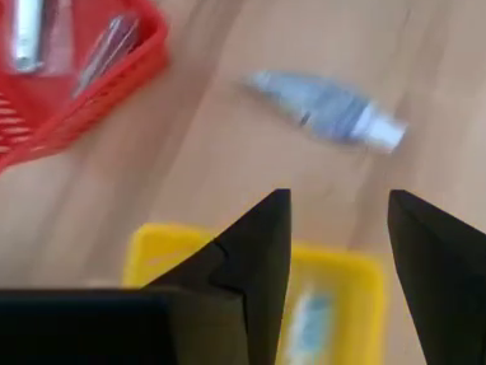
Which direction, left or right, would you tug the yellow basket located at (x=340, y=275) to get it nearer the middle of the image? Left
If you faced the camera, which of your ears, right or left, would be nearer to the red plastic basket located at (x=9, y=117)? Right
